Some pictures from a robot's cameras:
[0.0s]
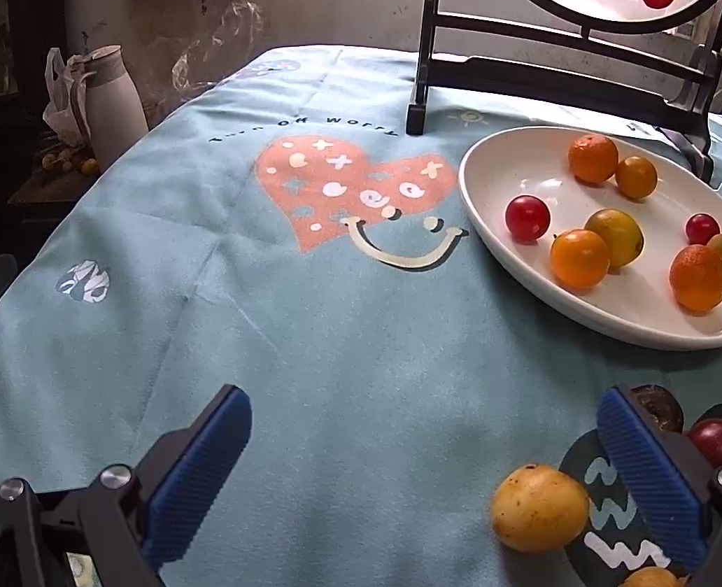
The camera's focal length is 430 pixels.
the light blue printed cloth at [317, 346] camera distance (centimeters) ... 21.7
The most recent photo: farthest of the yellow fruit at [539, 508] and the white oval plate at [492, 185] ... white oval plate
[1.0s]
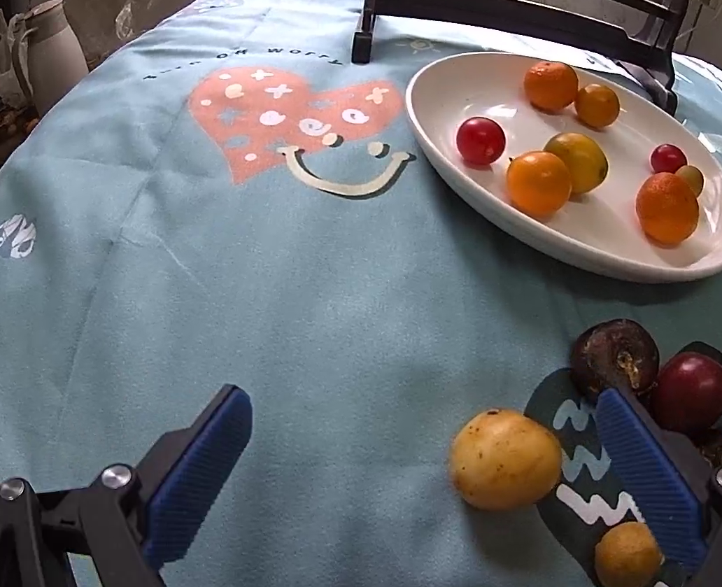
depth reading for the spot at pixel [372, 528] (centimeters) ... 13.5
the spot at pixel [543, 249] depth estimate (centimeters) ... 19.2
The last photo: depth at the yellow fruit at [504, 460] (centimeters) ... 12.4
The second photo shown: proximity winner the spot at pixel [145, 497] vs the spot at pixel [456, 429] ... spot at pixel [145, 497]
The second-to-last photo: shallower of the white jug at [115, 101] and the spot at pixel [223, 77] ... white jug at [115, 101]
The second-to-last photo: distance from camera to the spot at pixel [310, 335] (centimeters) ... 22.2
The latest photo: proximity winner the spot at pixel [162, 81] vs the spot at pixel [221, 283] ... spot at pixel [221, 283]
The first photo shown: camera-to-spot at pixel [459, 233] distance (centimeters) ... 27.9
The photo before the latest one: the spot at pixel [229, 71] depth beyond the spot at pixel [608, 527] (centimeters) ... 75.0
